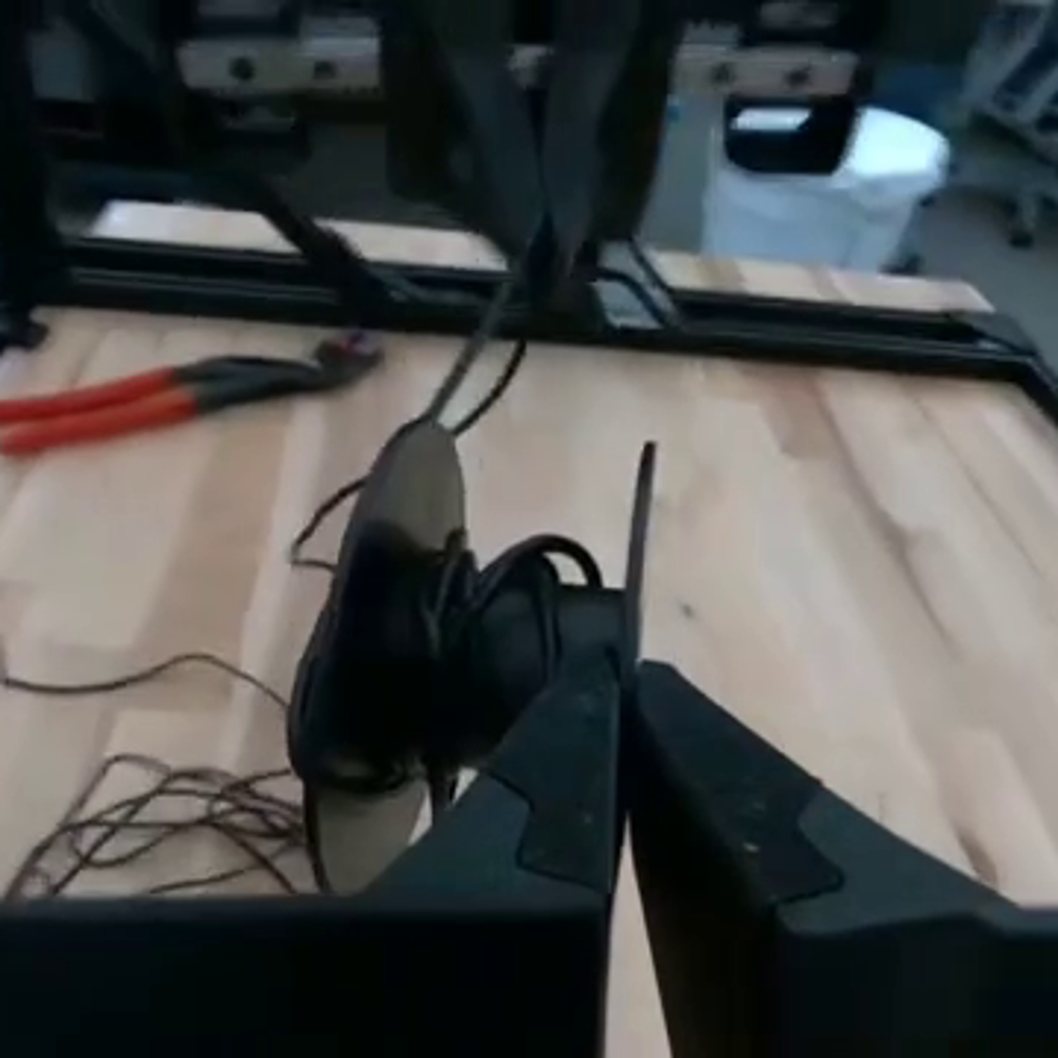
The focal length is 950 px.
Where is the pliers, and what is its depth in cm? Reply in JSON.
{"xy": [168, 395], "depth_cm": 55.7}
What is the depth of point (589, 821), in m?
0.067
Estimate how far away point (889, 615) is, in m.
0.504
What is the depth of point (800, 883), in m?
0.060
